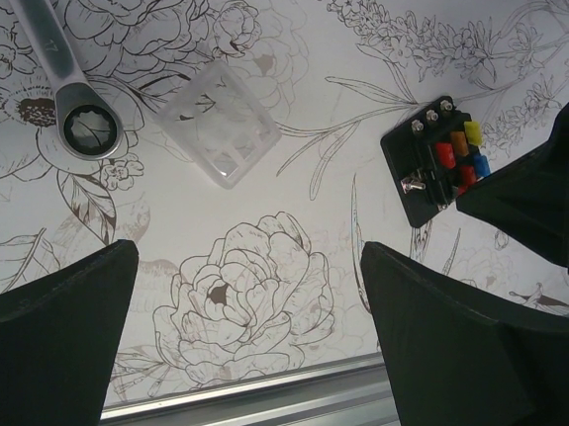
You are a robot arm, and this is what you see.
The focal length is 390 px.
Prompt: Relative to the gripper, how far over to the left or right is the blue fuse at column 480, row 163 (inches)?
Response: Right by 7.1 in.

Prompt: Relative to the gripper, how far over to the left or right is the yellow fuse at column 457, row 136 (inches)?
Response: Right by 6.1 in.

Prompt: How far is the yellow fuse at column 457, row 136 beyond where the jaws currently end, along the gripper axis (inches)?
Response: 5.3 in.

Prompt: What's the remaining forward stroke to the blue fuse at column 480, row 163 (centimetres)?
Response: 13.0 cm.

